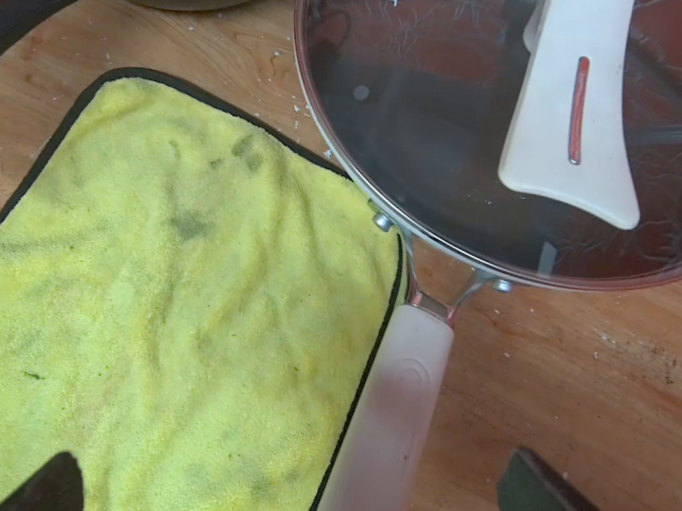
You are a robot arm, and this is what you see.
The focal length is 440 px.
> Figure out the distance from the fingertips to the cloth at pixel (157, 318). Answer in mm. No need to be exact. Digits only.
224
